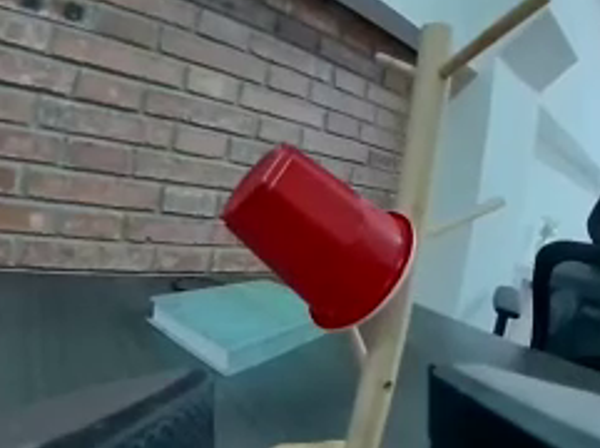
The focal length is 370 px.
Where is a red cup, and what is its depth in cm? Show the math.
Location: (319, 232)
Edges: (278, 275), (357, 196)
Size in pixels = sqrt((357 - 278)^2 + (275 - 196)^2) = 112 px
Real size: about 5.2 cm
Depth = focal length * real size / size in pixels = 370 * 5.2 / 112 = 17.2 cm
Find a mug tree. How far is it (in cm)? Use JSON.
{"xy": [389, 292], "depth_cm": 16.8}
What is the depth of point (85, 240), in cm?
59.8
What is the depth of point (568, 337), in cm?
70.2
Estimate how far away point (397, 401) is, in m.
0.398
